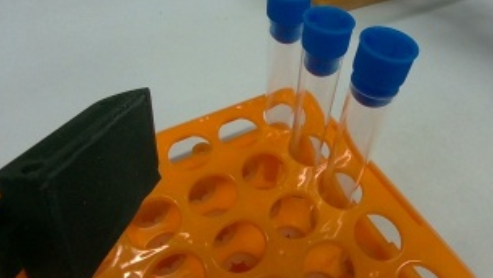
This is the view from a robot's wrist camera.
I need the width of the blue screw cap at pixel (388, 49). 15 millimeters
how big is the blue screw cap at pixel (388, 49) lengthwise 22 millimeters
